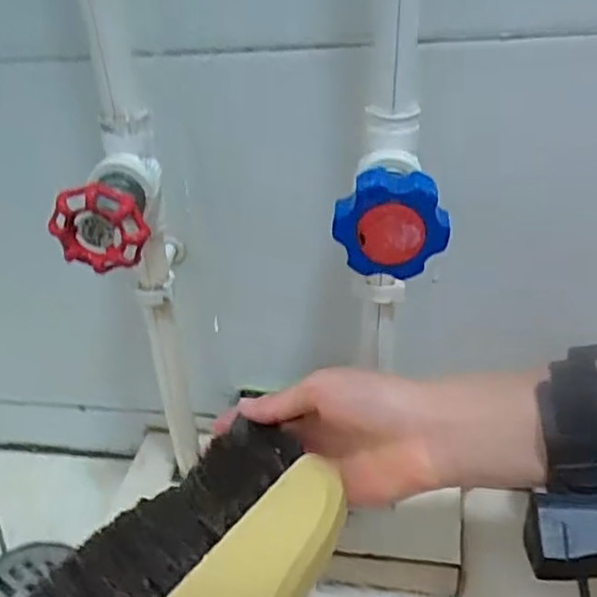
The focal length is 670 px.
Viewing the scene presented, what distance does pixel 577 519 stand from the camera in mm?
295

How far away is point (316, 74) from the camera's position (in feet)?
1.296

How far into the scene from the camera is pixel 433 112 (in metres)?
0.411

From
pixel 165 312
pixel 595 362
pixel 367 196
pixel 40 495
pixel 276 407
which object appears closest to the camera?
pixel 367 196

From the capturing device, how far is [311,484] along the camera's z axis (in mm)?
340

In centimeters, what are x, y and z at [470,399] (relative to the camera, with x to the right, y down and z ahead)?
(8.7, 5.1, 33.8)

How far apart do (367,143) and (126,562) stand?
9.71 inches

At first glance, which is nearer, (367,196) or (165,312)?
(367,196)

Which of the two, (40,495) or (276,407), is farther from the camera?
(40,495)

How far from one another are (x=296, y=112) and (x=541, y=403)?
0.766ft

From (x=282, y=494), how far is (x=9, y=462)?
0.398 m

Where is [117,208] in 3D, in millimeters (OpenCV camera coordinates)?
(-90, -45, 330)

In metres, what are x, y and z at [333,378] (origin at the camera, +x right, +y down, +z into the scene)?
(0.019, 0.044, 0.366)

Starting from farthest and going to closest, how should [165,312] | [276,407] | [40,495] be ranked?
[40,495]
[165,312]
[276,407]

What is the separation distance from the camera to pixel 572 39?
0.348 meters

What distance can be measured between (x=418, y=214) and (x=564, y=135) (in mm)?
176

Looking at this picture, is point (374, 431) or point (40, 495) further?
point (40, 495)

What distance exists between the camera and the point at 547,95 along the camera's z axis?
0.388 metres

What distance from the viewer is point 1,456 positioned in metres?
0.636

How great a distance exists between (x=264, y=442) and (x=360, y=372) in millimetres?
71

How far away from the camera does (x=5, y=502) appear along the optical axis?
597 mm

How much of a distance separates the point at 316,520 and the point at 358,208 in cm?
15.1

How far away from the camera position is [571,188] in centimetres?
45.8
